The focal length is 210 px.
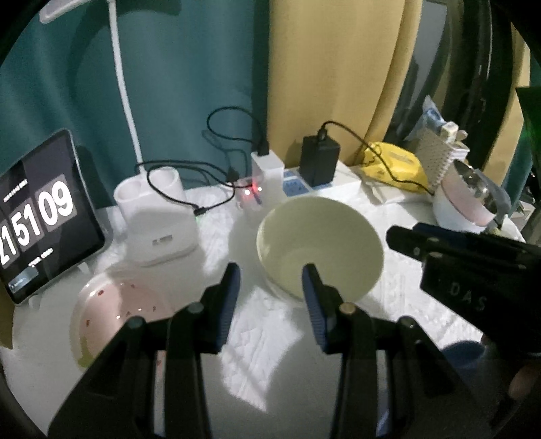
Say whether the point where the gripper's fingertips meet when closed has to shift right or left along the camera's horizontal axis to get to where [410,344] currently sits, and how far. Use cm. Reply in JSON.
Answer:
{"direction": "right", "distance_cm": 5.2}

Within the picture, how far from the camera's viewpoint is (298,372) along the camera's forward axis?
15.2 centimetres

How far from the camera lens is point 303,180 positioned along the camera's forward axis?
304mm

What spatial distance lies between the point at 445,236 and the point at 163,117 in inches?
12.16

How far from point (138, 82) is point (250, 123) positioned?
171 mm

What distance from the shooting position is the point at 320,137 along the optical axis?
247 mm

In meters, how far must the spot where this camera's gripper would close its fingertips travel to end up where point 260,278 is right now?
0.10

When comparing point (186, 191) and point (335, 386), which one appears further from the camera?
point (186, 191)

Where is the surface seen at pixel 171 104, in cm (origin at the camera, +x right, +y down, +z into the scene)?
(-11.8, -13.8, 20.4)

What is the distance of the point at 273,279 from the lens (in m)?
0.15

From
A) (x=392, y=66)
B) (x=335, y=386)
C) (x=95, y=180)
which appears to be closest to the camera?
(x=335, y=386)

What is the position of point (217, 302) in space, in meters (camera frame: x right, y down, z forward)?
(-0.022, 0.037, 0.084)

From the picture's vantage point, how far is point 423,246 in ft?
0.32

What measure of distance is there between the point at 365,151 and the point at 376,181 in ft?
0.18

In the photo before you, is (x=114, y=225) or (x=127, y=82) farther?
(x=114, y=225)

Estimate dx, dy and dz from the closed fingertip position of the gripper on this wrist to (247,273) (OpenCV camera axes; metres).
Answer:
(-0.024, 0.027, 0.096)

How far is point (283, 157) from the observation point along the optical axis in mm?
314

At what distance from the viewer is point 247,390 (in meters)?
0.14

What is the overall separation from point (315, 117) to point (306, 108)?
0.072 ft

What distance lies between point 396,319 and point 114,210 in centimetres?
42.7

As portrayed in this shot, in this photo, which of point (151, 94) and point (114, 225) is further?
point (114, 225)

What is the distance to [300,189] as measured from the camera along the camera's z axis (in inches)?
11.36

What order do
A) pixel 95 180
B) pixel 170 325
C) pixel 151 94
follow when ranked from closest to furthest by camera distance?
1. pixel 170 325
2. pixel 151 94
3. pixel 95 180

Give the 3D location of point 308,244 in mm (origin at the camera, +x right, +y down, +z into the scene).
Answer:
(46, 31, 235)

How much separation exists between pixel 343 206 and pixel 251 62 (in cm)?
22.3

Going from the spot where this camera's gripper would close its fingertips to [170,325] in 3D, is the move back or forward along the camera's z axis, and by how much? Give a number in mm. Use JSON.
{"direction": "back", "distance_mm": 65}

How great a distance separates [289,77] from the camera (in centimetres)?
21.2
